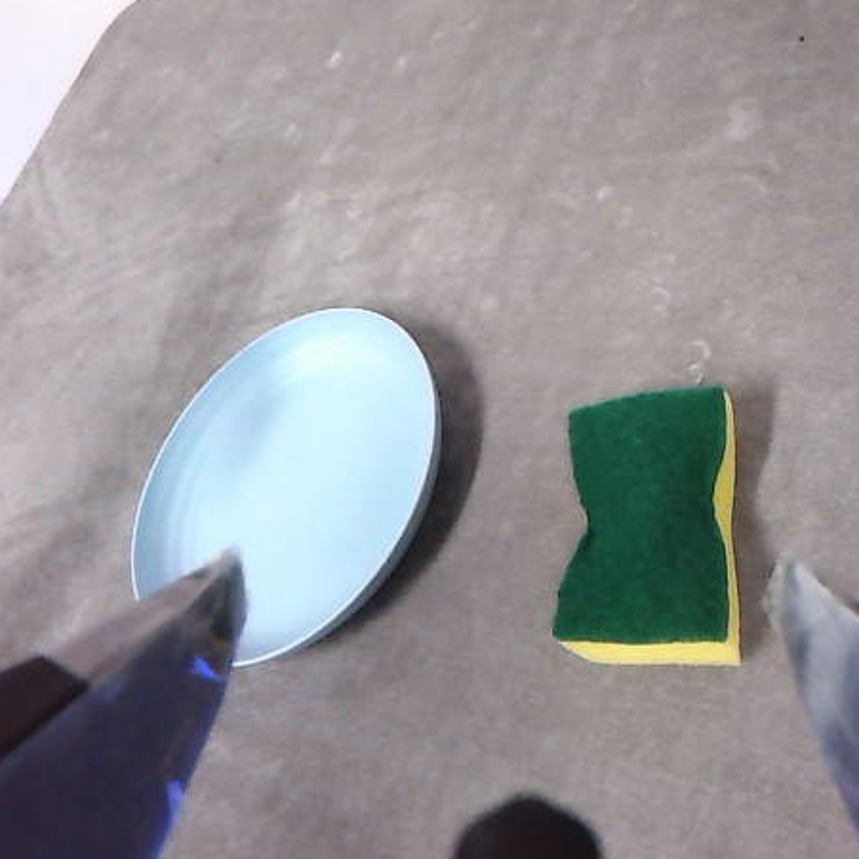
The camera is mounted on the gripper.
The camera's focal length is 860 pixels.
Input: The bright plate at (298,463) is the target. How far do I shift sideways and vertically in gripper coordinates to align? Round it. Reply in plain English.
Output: To line the gripper up with the bright plate at (298,463) in its own frame, it should move 12 centimetres left and 13 centimetres down.
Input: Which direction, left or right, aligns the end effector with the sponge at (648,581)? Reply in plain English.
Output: To center on the sponge at (648,581), the arm must translate right.
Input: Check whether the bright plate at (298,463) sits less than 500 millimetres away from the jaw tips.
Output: Yes
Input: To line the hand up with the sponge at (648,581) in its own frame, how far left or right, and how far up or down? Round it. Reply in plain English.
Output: In the end effector's frame, pointing the fingers straight at the sponge at (648,581) calls for a shift of 5 centimetres right and 10 centimetres down.
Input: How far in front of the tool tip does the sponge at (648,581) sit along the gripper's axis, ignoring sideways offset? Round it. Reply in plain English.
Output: Counting only the direction the gripper points, the sponge at (648,581) is ahead of the jaw tips by 15 centimetres.
